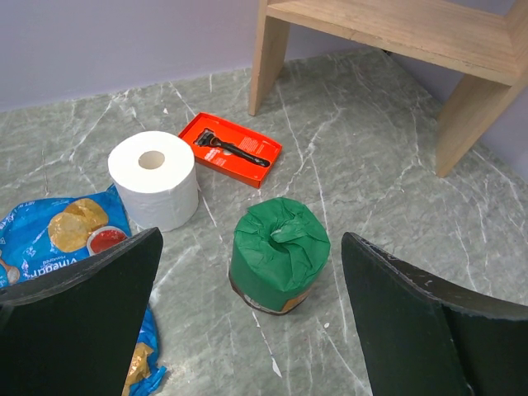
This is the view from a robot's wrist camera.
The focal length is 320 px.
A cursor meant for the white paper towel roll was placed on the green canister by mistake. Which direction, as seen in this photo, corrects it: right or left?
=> Left
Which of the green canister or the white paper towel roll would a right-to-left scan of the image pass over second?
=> The white paper towel roll
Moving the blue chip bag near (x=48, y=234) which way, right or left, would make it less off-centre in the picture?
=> Right
